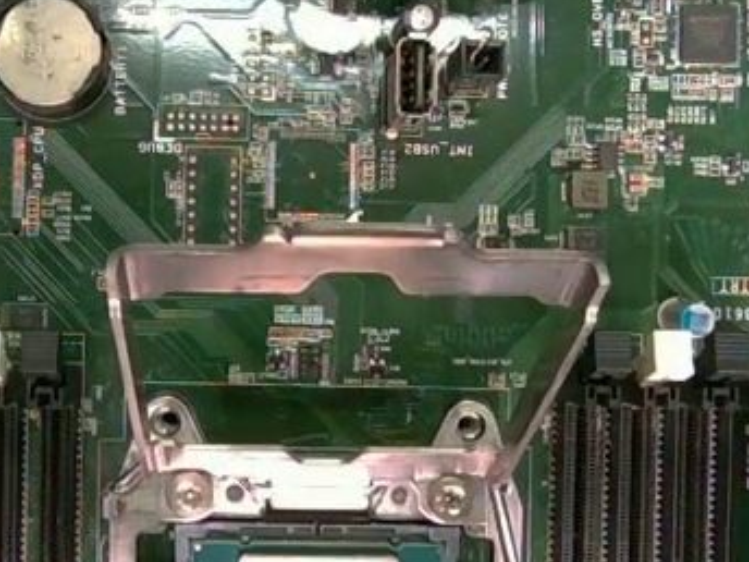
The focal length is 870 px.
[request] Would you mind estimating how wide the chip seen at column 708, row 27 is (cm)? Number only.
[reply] 1.1
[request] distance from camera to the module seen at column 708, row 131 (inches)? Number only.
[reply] 6.3
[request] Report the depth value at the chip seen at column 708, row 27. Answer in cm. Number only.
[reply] 16.0
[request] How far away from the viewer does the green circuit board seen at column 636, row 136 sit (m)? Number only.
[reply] 0.160
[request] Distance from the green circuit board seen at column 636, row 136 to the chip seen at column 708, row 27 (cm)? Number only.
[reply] 2.5
